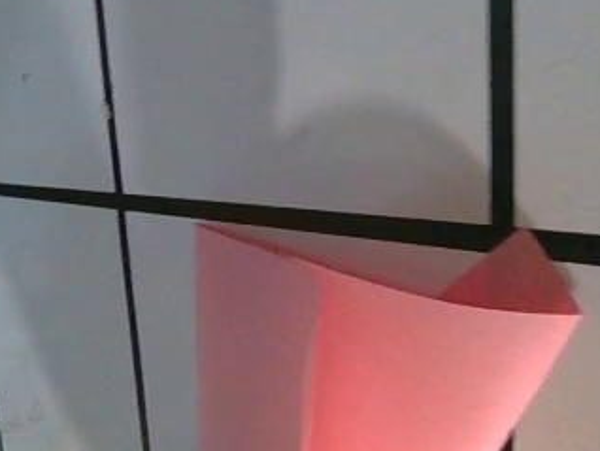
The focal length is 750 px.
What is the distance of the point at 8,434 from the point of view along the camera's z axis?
25.3 cm

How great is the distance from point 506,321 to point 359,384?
29 mm

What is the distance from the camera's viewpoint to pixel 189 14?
0.473 ft

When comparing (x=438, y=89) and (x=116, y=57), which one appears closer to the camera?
(x=438, y=89)

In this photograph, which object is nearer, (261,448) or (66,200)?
(261,448)

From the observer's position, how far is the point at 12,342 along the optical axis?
236mm

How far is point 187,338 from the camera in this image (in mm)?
163

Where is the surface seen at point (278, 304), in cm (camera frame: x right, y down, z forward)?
(-0.4, 1.4, 13.3)

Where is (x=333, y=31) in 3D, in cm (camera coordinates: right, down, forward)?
(0.5, -3.1, 11.9)

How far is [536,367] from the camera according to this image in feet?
0.334

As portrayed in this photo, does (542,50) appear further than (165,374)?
No

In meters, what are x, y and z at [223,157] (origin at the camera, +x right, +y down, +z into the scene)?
(-0.015, -0.013, 0.144)

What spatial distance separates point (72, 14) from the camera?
6.91 inches

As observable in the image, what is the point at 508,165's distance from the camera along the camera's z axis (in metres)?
0.101

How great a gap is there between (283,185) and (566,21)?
0.186ft

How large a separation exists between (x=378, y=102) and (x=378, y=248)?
23 mm

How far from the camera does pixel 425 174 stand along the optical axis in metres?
0.111

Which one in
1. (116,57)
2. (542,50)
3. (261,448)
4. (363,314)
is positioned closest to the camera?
(542,50)

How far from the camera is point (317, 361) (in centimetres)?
12.7

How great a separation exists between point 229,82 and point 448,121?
4.8cm

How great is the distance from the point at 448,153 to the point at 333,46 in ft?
0.089

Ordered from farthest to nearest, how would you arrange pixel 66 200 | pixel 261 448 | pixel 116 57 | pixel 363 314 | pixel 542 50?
pixel 66 200 → pixel 116 57 → pixel 261 448 → pixel 363 314 → pixel 542 50

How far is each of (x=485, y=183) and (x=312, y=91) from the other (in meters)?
0.035
